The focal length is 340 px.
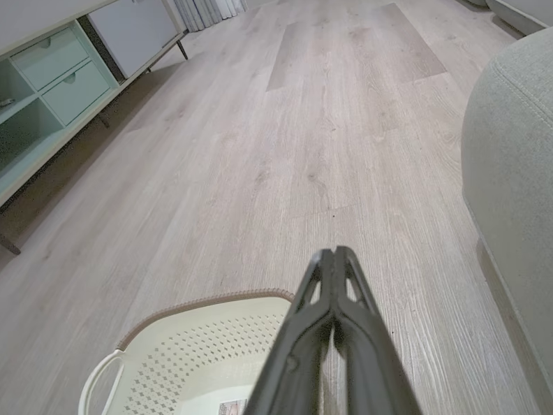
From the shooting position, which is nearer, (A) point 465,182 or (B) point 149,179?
(A) point 465,182

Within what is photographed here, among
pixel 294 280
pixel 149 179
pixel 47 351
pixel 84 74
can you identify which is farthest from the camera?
pixel 84 74

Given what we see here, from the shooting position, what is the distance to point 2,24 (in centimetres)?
160.1

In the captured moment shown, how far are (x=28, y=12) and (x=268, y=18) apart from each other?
5.865ft

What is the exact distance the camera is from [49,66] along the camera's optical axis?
1.503m

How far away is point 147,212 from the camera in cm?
117.2

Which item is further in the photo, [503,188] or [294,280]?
[294,280]

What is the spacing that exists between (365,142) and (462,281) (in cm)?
55.7

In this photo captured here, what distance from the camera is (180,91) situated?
6.990 feet

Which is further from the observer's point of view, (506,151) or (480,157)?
(480,157)

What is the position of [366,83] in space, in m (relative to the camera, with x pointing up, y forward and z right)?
(0.489, 1.326, 0.352)

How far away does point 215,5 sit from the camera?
3517 mm

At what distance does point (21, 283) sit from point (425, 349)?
1.160 m

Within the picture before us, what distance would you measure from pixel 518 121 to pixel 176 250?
839mm

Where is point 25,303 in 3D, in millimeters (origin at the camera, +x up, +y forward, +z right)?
(-262, 1046, -678)

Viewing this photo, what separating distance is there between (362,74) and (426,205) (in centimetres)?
87.7

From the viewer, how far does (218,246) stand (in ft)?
2.956

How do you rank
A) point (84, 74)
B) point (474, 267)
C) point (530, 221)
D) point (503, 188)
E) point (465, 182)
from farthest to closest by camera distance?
1. point (84, 74)
2. point (474, 267)
3. point (465, 182)
4. point (503, 188)
5. point (530, 221)

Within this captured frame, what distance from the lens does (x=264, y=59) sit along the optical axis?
206.0cm

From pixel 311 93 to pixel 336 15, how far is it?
128.1 centimetres

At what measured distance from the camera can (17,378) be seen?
83.8 cm

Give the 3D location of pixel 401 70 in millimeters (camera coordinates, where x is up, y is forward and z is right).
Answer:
(534, 1292, 487)

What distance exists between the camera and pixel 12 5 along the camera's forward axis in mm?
1669
